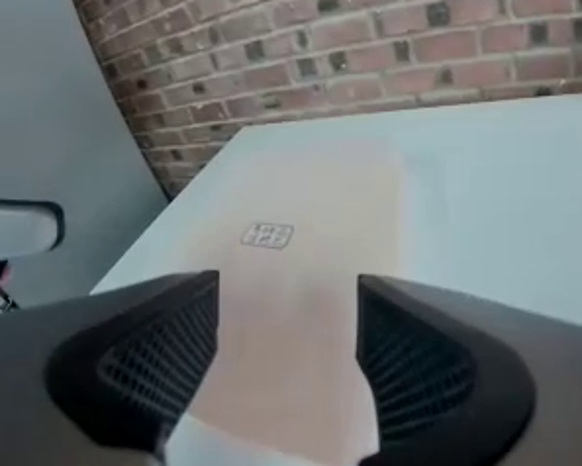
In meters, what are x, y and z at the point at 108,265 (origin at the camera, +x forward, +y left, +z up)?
(0.704, 0.453, -0.104)

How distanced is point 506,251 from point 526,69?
0.36 metres

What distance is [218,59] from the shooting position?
0.54 meters

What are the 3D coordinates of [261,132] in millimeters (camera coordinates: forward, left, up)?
(605, 64, 213)

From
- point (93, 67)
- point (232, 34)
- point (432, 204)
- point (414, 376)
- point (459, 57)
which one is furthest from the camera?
point (93, 67)

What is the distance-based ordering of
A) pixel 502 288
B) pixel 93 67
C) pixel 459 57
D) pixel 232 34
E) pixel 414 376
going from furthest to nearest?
pixel 93 67 > pixel 232 34 > pixel 459 57 > pixel 502 288 > pixel 414 376

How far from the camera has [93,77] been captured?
22.44 inches

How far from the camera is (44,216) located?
14.1cm

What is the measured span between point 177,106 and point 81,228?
380 mm

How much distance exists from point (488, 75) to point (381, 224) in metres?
0.35

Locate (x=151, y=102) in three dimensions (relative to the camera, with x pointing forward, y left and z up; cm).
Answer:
(69.2, 38.1, 33.1)

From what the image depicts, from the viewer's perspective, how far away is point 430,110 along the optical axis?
480 millimetres

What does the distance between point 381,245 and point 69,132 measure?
2.233ft

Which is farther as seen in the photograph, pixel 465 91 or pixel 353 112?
pixel 353 112

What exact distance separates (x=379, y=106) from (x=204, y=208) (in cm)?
37.6

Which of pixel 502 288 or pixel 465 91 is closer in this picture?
pixel 502 288

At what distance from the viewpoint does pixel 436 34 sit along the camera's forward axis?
0.39m

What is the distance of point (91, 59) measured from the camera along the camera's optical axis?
1.810ft

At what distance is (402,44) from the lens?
0.42m

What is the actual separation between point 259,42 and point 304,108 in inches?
6.60

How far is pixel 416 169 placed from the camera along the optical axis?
0.39 meters

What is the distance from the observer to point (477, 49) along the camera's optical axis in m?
0.38

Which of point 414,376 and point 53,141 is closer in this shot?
point 414,376
